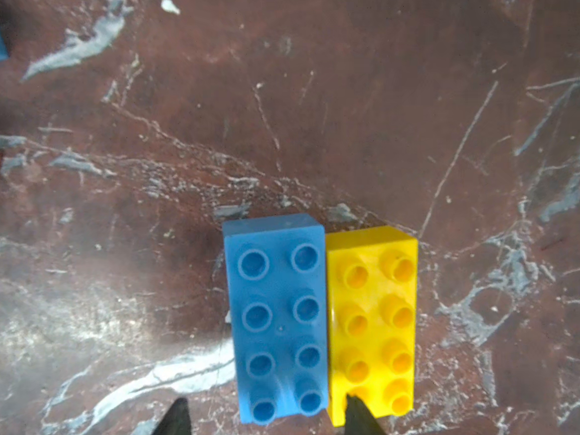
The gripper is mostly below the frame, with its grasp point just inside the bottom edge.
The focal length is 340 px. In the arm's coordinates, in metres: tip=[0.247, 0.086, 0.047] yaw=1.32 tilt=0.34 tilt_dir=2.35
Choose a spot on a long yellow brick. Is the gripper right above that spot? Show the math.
Long yellow brick: pixel (372, 323)
Going straight down, the gripper lands at: (260, 379)
Gap right in the picture ≈ 0.039 m
Gap up in the picture ≈ 0.015 m
Picture right, in the arm's axes = (cos(yaw), sin(yaw)) = (cos(1.32), sin(1.32)) = (0.248, 0.969)
Picture up, in the arm's axes = (-sin(yaw), cos(yaw)) = (-0.969, 0.248)
Move = gap right × picture right + gap up × picture up = 0.039 × (0.248, 0.969) + 0.015 × (-0.969, 0.248) = (-0.005, 0.042) m
Target = tip + move = (0.247, 0.086) + (-0.005, 0.042) = (0.242, 0.128) m
Length of the move = √((-0.005)² + 0.042²) = 0.042 m
Lined up (within 0.02 m)? 0.042 ≥ 0.02, so no
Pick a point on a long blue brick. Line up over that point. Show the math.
Long blue brick: pixel (280, 317)
Going straight down, the gripper lands at: (260, 379)
Gap right in the picture ≈ 0.006 m
Gap up in the picture ≈ 0.019 m
Picture right, in the arm's axes = (cos(yaw), sin(yaw)) = (cos(1.32), sin(1.32)) = (0.248, 0.969)
Picture up, in the arm's axes = (-sin(yaw), cos(yaw)) = (-0.969, 0.248)
Move = gap right × picture right + gap up × picture up = 0.006 × (0.248, 0.969) + 0.019 × (-0.969, 0.248) = (-0.017, 0.011) m
Target = tip + move = (0.247, 0.086) + (-0.017, 0.011) = (0.230, 0.097) m
Length of the move = √((-0.017)² + 0.011²) = 0.02025 m
Lined up already (within 0.02 m)? 0.02025 ≥ 0.02, so no
